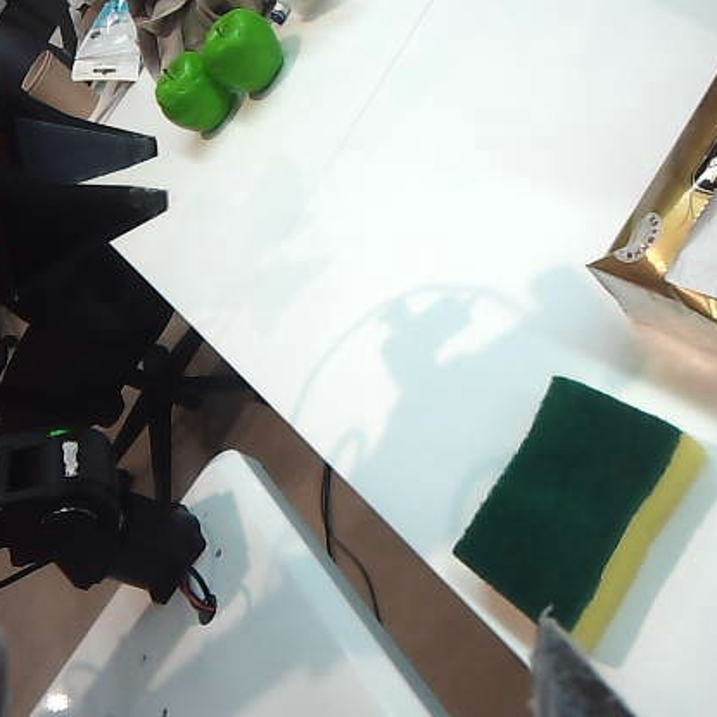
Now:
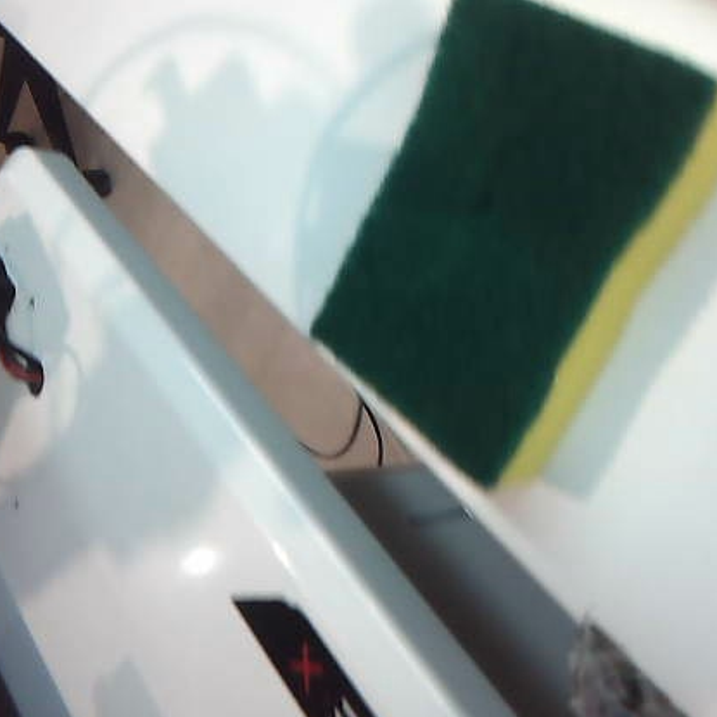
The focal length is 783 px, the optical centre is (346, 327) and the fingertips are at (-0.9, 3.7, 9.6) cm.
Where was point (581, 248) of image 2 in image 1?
[615, 507]
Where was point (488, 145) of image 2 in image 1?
[566, 453]
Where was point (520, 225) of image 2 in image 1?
[582, 495]
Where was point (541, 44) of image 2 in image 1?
[594, 407]
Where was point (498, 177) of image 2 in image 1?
[571, 469]
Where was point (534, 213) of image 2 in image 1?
[590, 489]
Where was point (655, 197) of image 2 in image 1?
[653, 483]
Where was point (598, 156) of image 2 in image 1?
[623, 461]
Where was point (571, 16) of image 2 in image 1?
[609, 395]
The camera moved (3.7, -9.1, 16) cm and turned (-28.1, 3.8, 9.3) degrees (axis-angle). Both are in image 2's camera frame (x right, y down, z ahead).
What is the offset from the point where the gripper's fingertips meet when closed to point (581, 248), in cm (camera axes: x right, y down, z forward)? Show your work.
In image 1: (615, 507)
Lens distortion: small
Without the rotation = (615, 507) rotated by (28.1, -3.8, -9.3) degrees = (556, 74)
Shift in y = 74 - 248 = -174 px
Pixels from centre = 74 - 327 = -253 px
Depth = (focal length × move down - pixels from centre × move ahead) / shift = (783 × (-9.1) - (-253) × 16) / (-174) = (-7125.3 - (-4048)) / (-174) = -3077.3 / (-174) = 17.7 cm
Right of the camera = (x - centre x) × depth / focal length = (581 - 346) × 17.7 / 783 = 5.3 cm
Down from the camera = (y - centre y) × depth / focal length = (248 - 327) × 17.7 / 783 = -1.8 cm
Offset = (right, down, depth) - fingertips = (5.3, -1.8, 17.7) - (-0.9, 3.7, 9.6) = (6.2, -5.5, 8.1) cm
Between the fingers? no
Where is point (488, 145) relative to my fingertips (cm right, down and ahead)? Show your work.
In image 1: (566, 453)
Lens distortion: small
Without the rotation = (566, 453) rotated by (28.1, -3.8, -9.3) degrees = (506, 25)
Shift in y = 25 - 145 = -120 px
Pixels from centre = 25 - 327 = -302 px
Depth = (focal length × move down - pixels from centre × move ahead) / shift = (783 × (-9.1) - (-302) × 16) / (-120) = (-7125.3 - (-4832)) / (-120) = -2293.3 / (-120) = 19.1 cm
Right of the camera = (x - centre x) × depth / focal length = (488 - 346) × 19.1 / 783 = 3.5 cm
Down from the camera = (y - centre y) × depth / focal length = (145 - 327) × 19.1 / 783 = -4.4 cm
Offset = (right, down, depth) - fingertips = (3.5, -4.4, 19.1) - (-0.9, 3.7, 9.6) = (4.4, -8.1, 9.5) cm
Between the fingers? no
